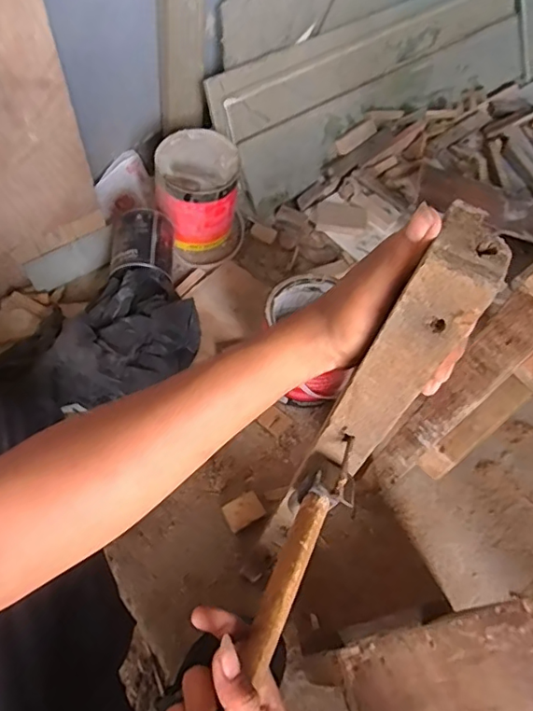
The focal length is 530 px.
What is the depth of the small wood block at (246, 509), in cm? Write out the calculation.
Opposite edges: (226, 522), (261, 501)
Real size ≈ 5.9 cm
Apparent size = √((261 − 226)² + (522 − 501)²) = 41 px
Depth = focal length × real size ÷ apparent size = 530 × 5.9 ÷ 41 = 76.3 cm
